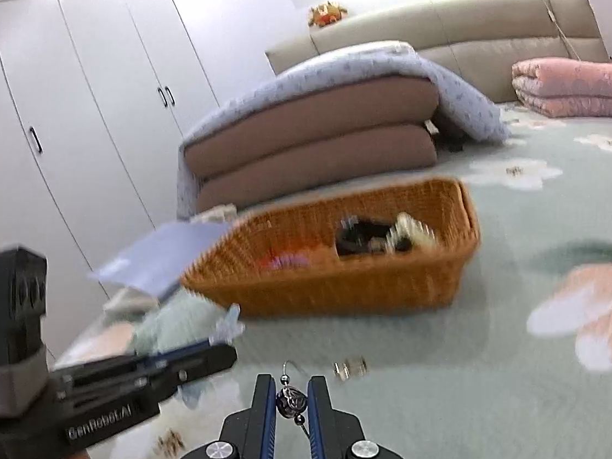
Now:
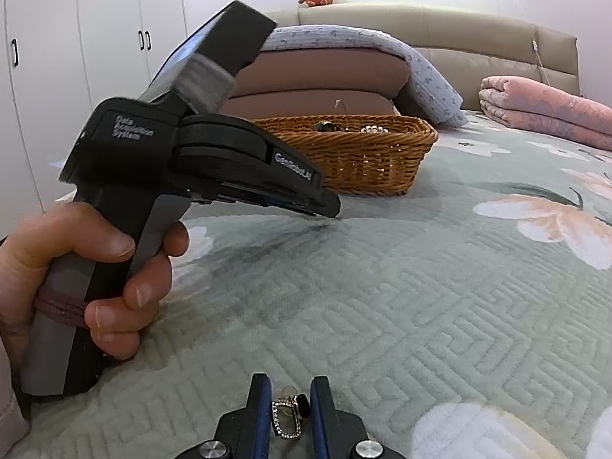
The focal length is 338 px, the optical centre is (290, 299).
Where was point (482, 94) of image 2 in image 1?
[515, 83]
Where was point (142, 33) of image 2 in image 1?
[162, 90]
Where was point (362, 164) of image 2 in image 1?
[394, 285]
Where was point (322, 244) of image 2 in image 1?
hidden
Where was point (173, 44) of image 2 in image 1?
[195, 93]
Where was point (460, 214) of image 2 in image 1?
[510, 342]
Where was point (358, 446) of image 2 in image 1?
on the gripper
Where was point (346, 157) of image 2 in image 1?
[375, 281]
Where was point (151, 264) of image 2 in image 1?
out of view
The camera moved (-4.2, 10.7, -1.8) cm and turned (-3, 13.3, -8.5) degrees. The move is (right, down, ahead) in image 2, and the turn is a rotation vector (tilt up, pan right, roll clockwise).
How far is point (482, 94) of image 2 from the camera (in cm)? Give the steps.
Match in image 1: (515, 83)
Lens distortion: too large to triangulate
Depth by eye ≈ 118.0 cm
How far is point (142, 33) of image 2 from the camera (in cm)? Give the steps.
Match in image 1: (162, 90)
Lens distortion: too large to triangulate
Depth by eye ≈ 128.8 cm
